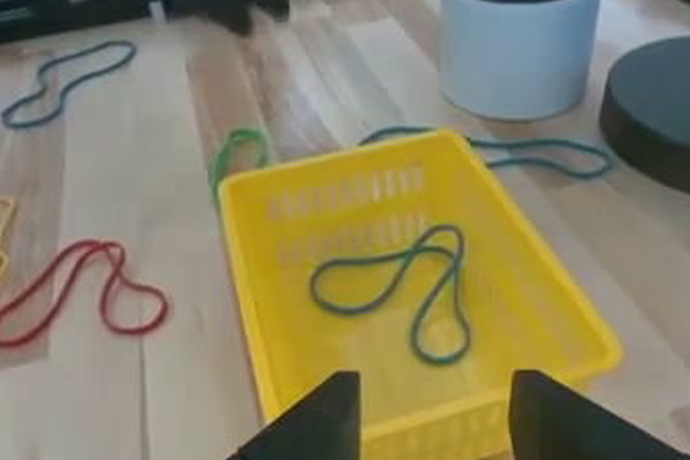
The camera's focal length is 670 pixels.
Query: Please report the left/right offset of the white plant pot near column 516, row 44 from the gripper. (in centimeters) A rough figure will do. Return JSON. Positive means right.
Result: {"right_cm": 7}
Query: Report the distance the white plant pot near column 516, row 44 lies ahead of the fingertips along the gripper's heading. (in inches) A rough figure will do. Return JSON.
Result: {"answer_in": 13}
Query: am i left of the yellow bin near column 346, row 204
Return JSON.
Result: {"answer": false}
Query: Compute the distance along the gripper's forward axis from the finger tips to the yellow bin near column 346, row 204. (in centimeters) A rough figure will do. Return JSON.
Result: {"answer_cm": 21}
